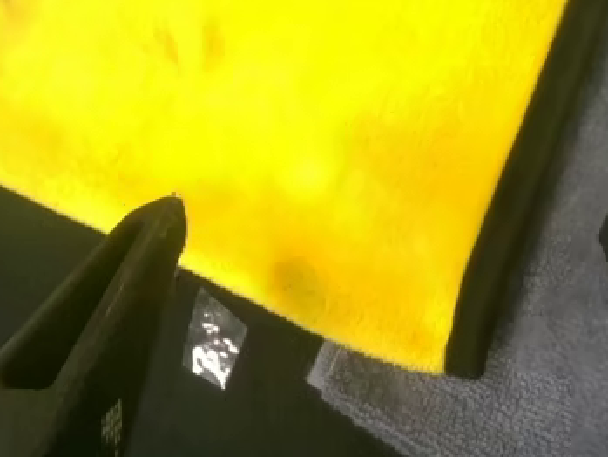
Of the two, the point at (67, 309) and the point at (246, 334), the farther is the point at (246, 334).
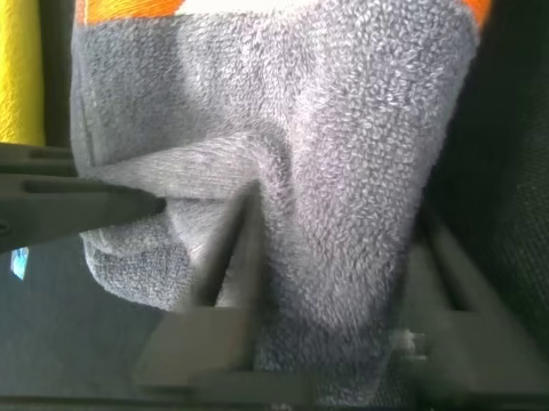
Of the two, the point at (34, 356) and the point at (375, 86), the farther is the point at (34, 356).
